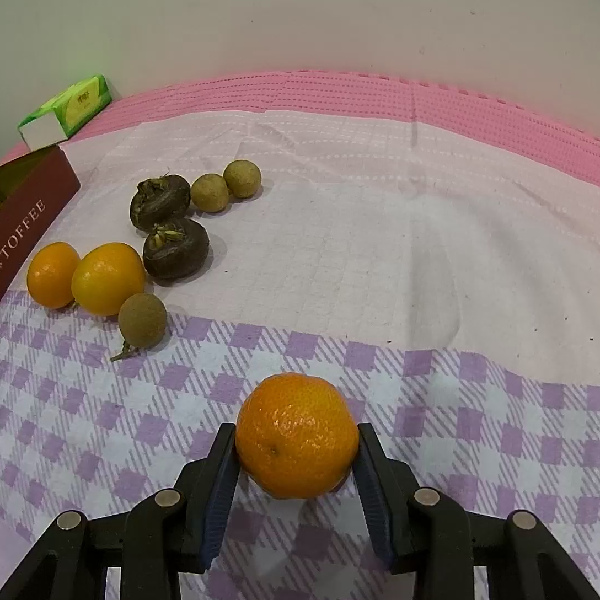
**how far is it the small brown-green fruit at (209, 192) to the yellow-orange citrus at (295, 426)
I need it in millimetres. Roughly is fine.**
154 millimetres.

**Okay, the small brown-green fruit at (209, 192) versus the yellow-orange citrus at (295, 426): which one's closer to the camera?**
The yellow-orange citrus.

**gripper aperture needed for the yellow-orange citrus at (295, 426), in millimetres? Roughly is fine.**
39 millimetres.

